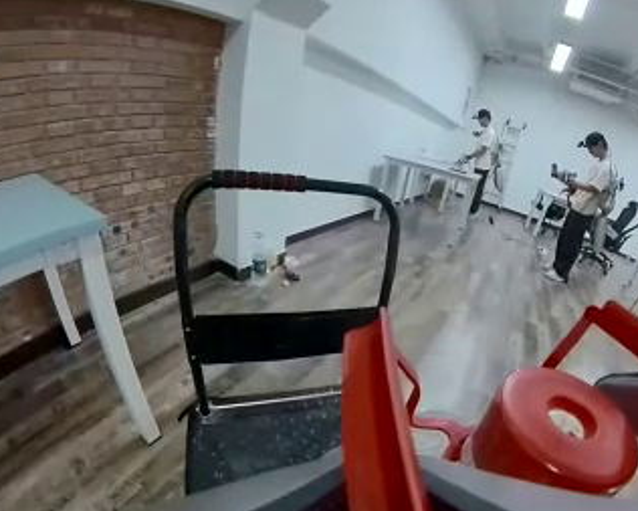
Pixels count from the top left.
Is the point at (186, 77) more in the foreground than the point at (162, 263)?
A. Yes B. No
Answer: A
How much distance separates the camera from the point at (206, 287)?
A. 1.74 m B. 0.45 m C. 0.70 m D. 1.10 m
Answer: A
What depth would a depth sensor at the camera report for the point at (622, 104)?
A. 3.70 m B. 6.99 m
Answer: A
